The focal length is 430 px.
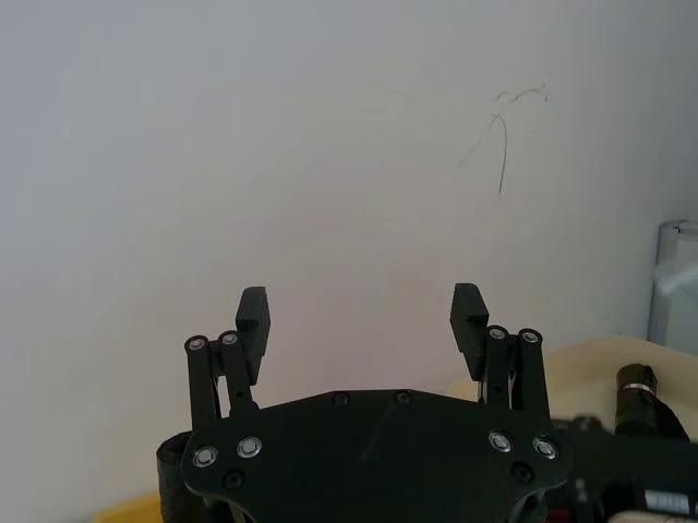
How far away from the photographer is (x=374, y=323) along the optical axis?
0.562 metres

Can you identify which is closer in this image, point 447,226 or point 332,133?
point 332,133

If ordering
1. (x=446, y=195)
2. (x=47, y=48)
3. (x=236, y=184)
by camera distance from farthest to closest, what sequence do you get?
1. (x=446, y=195)
2. (x=236, y=184)
3. (x=47, y=48)

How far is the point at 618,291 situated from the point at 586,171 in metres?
0.253

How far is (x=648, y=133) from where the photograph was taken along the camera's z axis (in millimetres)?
730

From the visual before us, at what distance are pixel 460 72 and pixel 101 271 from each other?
469mm

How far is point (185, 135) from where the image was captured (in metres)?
0.410

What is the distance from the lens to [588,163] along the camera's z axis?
26.97 inches

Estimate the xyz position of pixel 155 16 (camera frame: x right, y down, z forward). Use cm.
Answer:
(-17.1, -21.9, 37.7)

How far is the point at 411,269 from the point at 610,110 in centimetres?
42.7

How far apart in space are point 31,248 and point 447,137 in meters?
0.469

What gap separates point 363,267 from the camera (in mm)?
543

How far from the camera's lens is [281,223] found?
0.475 metres

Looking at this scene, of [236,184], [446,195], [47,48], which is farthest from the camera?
[446,195]

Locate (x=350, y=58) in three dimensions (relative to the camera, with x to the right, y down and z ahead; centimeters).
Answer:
(0.3, -22.5, 46.9)

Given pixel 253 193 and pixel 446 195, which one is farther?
pixel 446 195

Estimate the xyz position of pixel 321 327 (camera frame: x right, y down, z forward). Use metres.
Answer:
(-0.033, 0.078, 0.523)

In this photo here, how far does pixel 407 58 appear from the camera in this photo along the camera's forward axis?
500mm

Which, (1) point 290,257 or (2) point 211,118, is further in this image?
(1) point 290,257

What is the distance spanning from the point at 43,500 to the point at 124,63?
40.9cm

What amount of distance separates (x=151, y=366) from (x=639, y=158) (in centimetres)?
81.8

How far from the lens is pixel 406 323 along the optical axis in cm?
59.0

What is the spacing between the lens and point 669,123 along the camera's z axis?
0.749 metres
